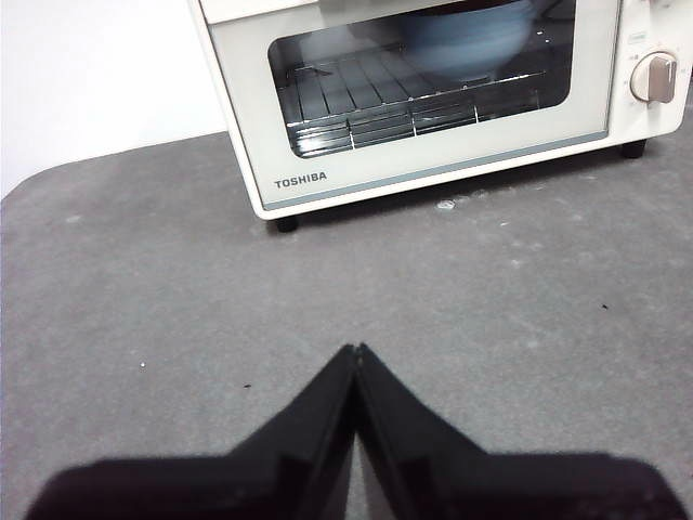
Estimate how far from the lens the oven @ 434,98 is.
0.378 meters.
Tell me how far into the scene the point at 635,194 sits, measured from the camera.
0.394 meters.
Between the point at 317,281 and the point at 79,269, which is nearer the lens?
The point at 317,281.
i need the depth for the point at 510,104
0.387 meters.
